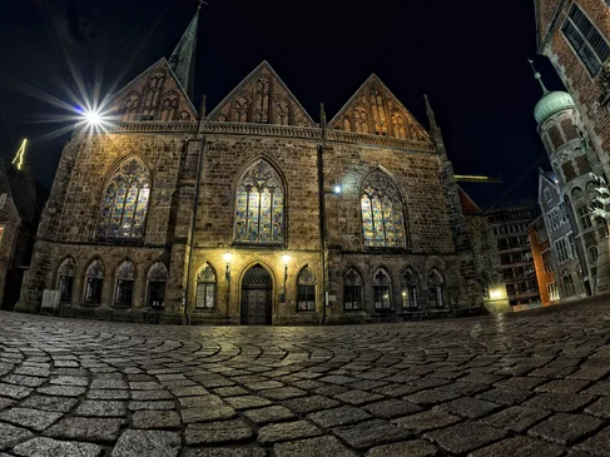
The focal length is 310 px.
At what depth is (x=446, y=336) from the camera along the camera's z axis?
18.8 feet

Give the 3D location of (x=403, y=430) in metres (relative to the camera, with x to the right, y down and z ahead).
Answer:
(0.45, 0.93, 1.48)

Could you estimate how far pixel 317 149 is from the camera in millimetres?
17255

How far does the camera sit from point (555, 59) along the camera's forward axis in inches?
542

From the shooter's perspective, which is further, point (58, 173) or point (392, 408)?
point (58, 173)

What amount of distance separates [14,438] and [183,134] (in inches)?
690

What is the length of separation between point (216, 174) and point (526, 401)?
1592cm

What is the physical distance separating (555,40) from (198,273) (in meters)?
18.5

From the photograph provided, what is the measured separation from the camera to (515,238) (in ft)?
182

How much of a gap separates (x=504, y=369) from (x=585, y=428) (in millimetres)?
1414

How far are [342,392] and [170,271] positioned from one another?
1299cm

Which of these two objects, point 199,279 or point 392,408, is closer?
point 392,408

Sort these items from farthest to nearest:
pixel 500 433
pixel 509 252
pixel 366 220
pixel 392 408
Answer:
pixel 509 252 → pixel 366 220 → pixel 392 408 → pixel 500 433

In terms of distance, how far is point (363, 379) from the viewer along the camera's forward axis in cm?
256

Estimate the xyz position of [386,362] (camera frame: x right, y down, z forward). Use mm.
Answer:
(861, 1430, 3391)

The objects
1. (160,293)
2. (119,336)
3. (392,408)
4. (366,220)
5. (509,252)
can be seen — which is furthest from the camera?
(509,252)

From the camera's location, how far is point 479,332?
597cm

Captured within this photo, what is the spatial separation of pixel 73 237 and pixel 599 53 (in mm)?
23012

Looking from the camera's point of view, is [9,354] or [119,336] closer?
[9,354]

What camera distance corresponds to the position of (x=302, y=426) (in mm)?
1545

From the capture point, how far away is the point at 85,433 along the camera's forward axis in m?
1.38

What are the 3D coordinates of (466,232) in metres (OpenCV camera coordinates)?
(8.25, 0.17, 16.42)

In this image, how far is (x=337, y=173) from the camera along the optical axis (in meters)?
16.9
